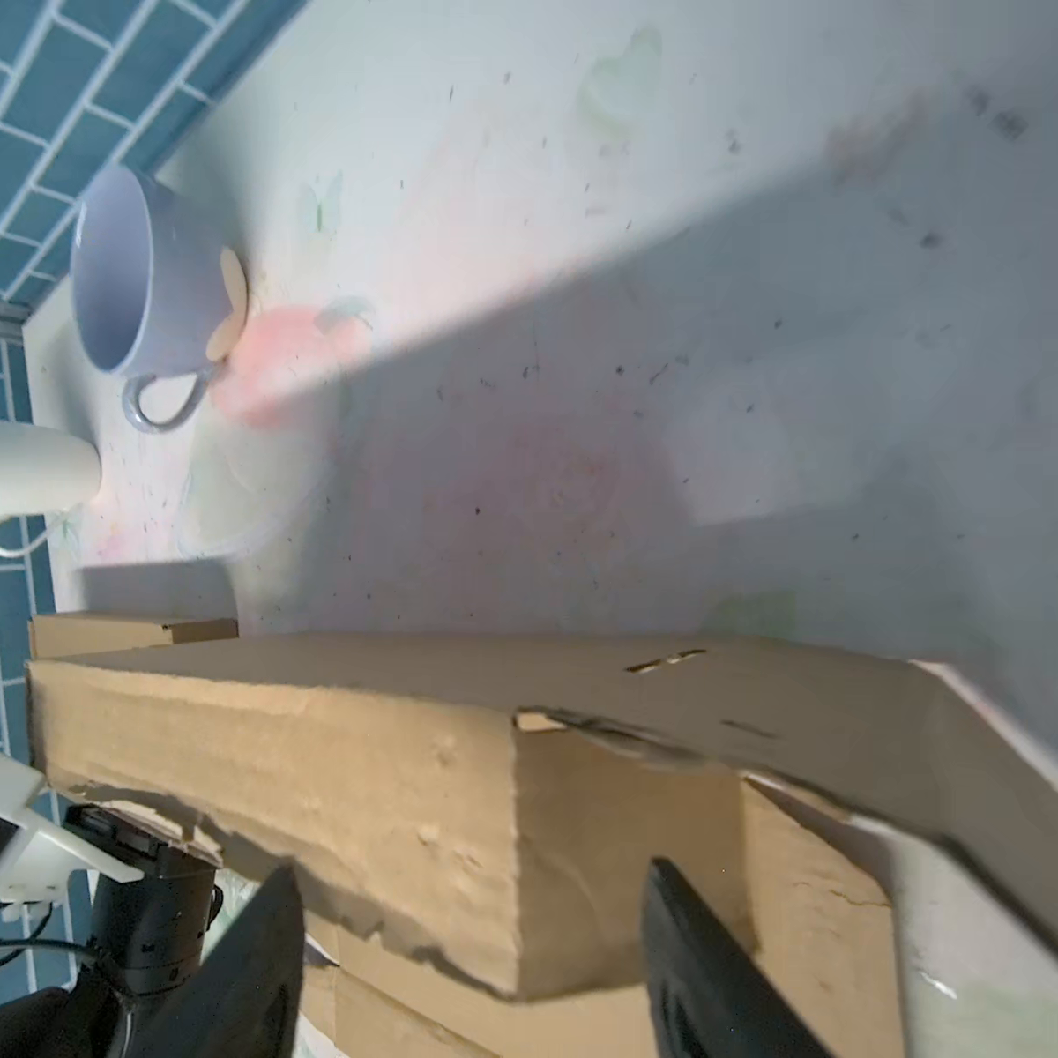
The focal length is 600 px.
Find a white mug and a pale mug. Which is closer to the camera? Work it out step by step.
White mug: at (23, 468), depth ≈ 52.6 cm
Pale mug: at (159, 273), depth ≈ 34.8 cm
Comparison: 34.8 < 52.6
Closer: pale mug
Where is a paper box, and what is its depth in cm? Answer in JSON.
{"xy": [346, 751], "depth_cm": 12.6}
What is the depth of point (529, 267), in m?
0.284
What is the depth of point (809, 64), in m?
0.211
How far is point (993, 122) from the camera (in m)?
0.183
